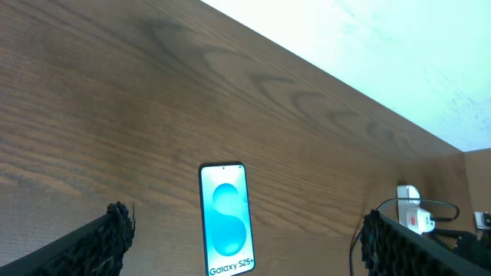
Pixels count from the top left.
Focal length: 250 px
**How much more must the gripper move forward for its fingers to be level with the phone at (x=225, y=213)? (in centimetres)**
20.8

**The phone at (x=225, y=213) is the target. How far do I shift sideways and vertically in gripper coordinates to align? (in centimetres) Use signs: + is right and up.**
-3.1, -18.7

